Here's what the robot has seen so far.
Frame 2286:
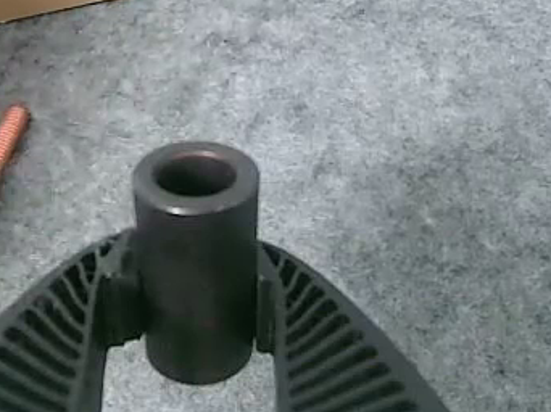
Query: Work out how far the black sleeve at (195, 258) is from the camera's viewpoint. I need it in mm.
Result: 114
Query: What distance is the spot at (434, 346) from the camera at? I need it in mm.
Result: 222
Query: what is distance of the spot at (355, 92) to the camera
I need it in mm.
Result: 259
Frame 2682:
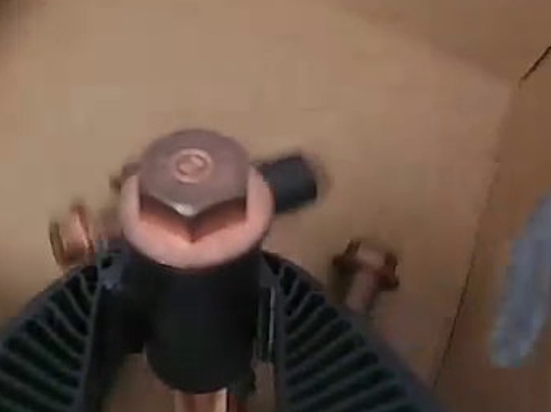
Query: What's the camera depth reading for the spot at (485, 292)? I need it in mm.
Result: 229
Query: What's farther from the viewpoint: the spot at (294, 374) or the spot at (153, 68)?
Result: spot at (153, 68)
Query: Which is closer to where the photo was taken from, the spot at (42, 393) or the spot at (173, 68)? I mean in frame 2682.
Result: spot at (42, 393)
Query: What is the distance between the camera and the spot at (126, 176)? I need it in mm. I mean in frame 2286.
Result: 258
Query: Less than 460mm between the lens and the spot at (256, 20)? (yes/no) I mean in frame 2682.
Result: yes
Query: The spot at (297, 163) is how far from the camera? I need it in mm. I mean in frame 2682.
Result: 239
